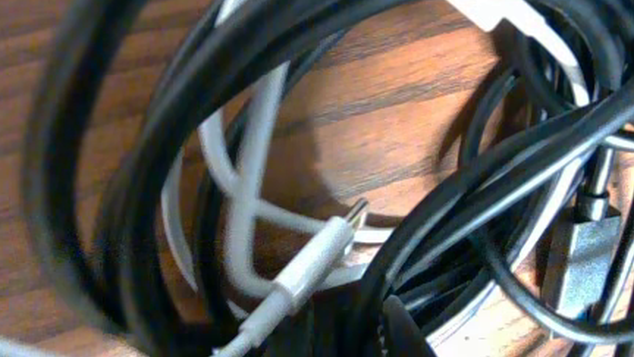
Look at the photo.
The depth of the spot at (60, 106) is 8.3 cm.
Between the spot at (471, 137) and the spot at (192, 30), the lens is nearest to the spot at (192, 30).
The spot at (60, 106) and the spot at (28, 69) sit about 1.0 cm from each other.
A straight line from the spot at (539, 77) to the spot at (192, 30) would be 7.3 cm long.
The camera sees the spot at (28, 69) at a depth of 8.5 cm.
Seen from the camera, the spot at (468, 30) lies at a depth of 10.7 cm.
